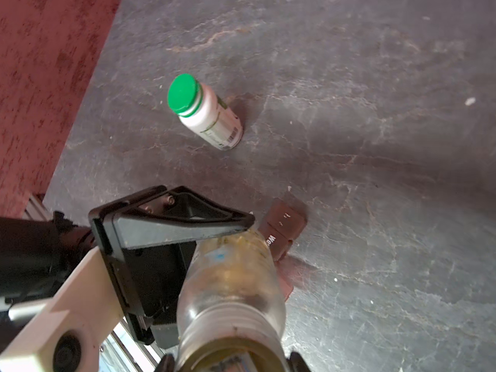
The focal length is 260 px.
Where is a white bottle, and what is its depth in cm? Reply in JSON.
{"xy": [211, 119], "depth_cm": 30.4}
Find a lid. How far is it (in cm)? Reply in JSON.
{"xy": [182, 91], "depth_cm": 28.2}
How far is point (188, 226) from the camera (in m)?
0.149
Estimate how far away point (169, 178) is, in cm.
42.6
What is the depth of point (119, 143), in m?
0.504
